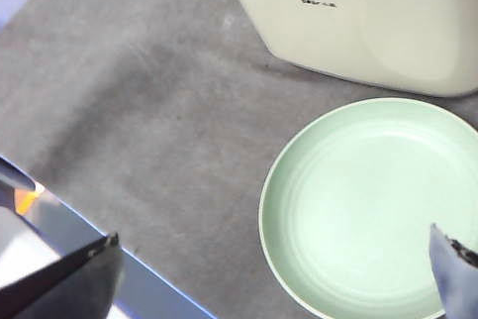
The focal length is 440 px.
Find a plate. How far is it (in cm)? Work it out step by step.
Pixel: (381, 210)
Opposite edges: (295, 300), (468, 123)
Size in the image = sqrt((468 - 295)^2 + (300 - 123)^2) = 248 px
Real size ≈ 20.0 cm
Distance from the camera = focal length * real size / size in the image = 440 * 20.0 / 248 = 35.5 cm
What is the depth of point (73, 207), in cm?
51.7
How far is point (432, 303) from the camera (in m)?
0.33
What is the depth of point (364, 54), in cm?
38.6
